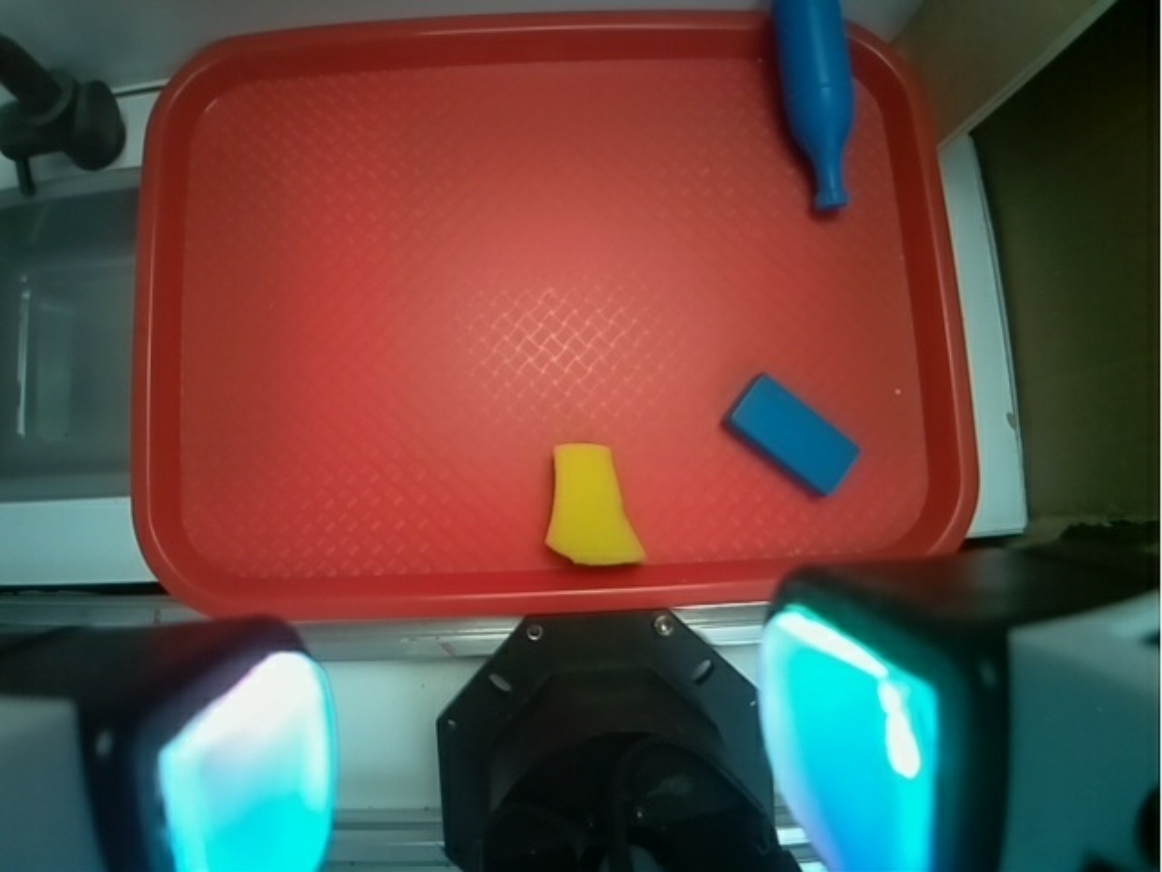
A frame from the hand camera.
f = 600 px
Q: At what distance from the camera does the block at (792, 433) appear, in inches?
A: 11.9
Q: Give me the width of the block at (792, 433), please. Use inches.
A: 1.3
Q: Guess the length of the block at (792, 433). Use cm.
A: 6.8
